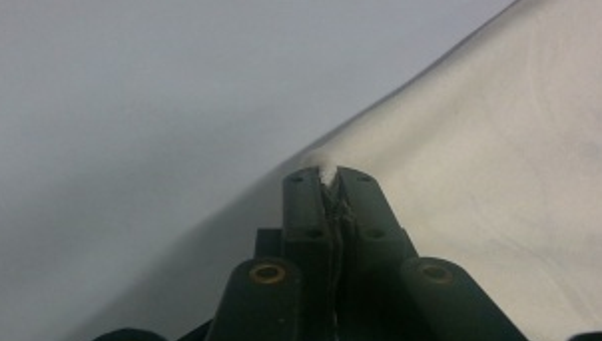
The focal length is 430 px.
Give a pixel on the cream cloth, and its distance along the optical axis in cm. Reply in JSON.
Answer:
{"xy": [539, 152], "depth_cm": 17.4}

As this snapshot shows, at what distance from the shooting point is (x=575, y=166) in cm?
17.5

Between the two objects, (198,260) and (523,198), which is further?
(523,198)

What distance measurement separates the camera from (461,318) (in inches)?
2.49

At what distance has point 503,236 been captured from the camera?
14.6 cm

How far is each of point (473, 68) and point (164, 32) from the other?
0.118m

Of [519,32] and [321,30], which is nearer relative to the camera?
[321,30]

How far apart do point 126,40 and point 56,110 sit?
0.033 meters

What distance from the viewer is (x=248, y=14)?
15.8cm

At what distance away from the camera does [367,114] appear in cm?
14.5

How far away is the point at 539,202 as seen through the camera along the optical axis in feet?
0.535

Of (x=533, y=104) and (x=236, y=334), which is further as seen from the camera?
(x=533, y=104)

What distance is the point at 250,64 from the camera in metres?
0.147

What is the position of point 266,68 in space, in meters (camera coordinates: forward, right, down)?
(0.148, -0.012, -0.034)

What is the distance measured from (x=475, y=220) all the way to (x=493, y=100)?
5.6 cm

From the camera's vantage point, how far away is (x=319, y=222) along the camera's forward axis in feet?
0.287

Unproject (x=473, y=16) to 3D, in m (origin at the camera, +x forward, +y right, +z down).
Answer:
(0.191, 0.074, -0.065)

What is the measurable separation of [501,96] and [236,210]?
121mm
